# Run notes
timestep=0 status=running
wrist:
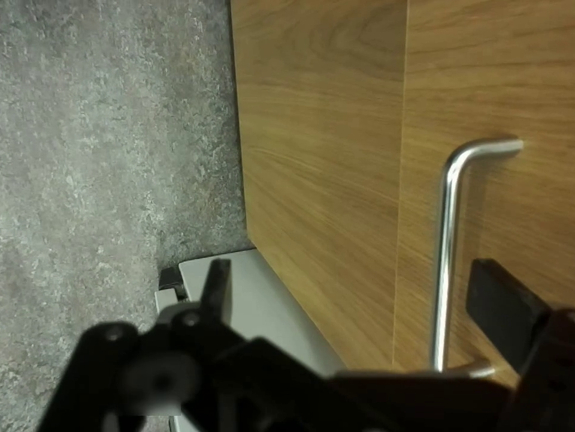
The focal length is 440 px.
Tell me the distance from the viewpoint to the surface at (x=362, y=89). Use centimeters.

36.3 cm.

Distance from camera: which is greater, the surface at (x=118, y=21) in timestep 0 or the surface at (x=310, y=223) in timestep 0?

The surface at (x=118, y=21) in timestep 0.

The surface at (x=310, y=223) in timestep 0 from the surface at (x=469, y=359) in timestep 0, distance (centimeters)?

33.5 cm.

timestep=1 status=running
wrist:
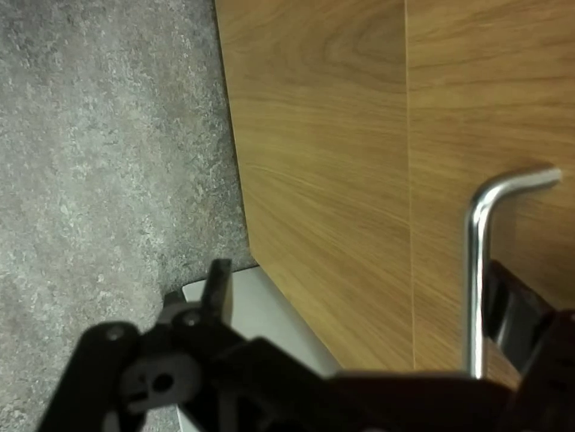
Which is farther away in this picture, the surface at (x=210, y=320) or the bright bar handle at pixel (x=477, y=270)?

The bright bar handle at pixel (x=477, y=270).

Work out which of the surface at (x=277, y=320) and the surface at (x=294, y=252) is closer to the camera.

The surface at (x=294, y=252).

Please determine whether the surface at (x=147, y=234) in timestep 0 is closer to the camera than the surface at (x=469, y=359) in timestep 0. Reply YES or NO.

NO.

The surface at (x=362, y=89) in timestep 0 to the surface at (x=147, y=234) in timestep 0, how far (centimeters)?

68.2 cm.

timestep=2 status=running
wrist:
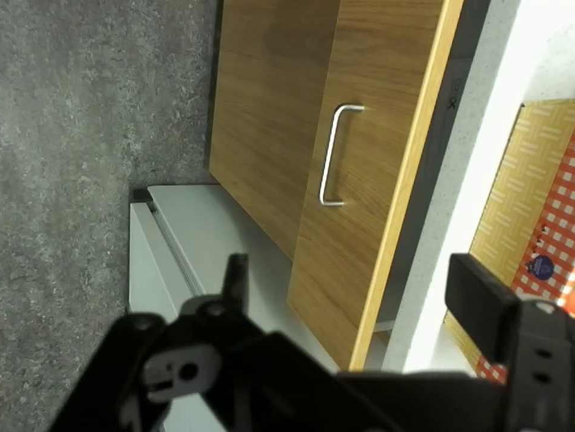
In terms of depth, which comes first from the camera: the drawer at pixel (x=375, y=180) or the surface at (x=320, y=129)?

The drawer at pixel (x=375, y=180).

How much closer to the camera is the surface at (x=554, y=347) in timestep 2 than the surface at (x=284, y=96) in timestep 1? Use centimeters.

39.8 cm.

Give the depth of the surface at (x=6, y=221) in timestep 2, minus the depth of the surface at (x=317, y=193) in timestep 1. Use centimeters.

58.8 cm.

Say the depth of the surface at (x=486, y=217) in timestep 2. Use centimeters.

40.7 cm.

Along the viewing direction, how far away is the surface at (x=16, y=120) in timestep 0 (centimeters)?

78.3 cm.

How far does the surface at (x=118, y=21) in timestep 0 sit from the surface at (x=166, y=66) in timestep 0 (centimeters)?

11.3 cm.

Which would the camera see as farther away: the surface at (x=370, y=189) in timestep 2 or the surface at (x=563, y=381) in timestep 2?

The surface at (x=370, y=189) in timestep 2.

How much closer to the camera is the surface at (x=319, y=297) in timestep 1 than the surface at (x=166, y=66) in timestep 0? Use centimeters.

31.4 cm.

